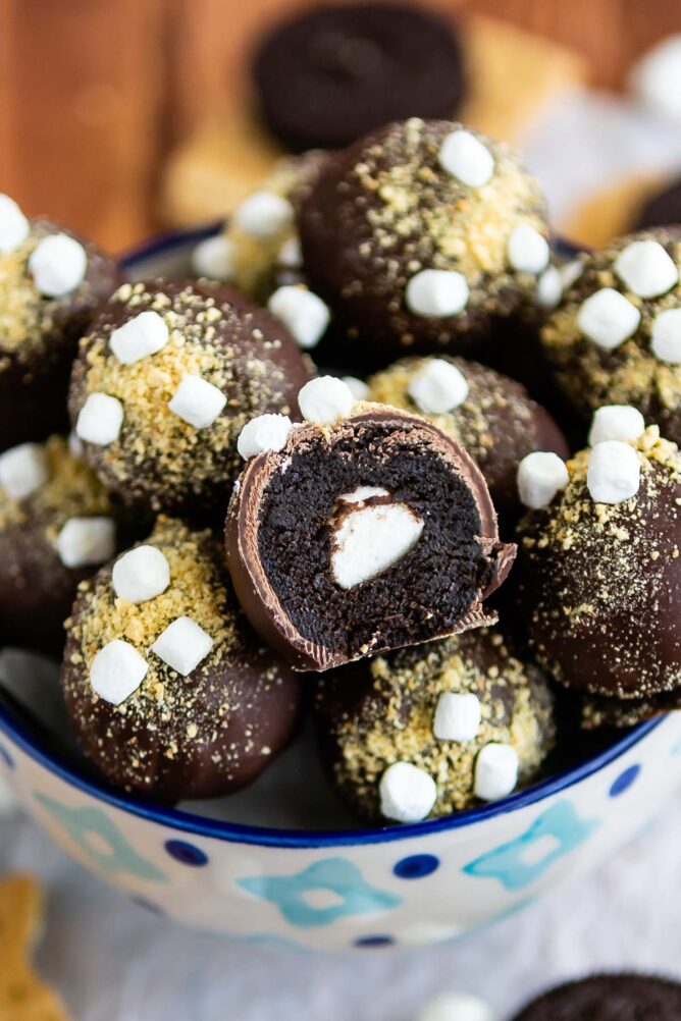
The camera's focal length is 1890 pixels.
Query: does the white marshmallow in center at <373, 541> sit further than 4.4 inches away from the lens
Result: Yes
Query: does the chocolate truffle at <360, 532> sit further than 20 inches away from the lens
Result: No
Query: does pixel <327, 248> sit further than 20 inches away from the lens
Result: No
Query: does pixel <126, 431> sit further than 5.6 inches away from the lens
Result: Yes
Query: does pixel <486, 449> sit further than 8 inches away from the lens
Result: Yes
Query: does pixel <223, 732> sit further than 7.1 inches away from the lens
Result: Yes
